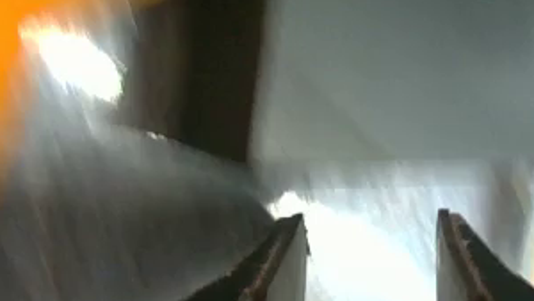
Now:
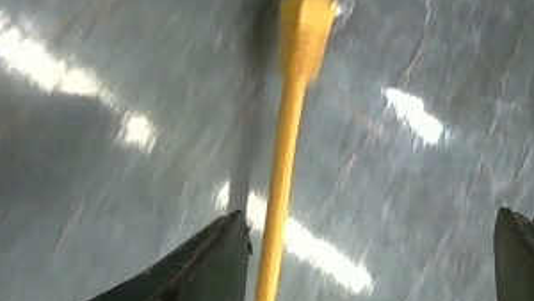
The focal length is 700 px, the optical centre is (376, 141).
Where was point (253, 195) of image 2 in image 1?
out of view
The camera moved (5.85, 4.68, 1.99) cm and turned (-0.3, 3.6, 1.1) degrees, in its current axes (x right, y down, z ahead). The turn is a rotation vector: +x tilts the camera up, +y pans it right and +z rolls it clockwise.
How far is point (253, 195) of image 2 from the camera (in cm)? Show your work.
Match in image 1: out of view, so can't triangulate
Depth ≈ 20.5 cm
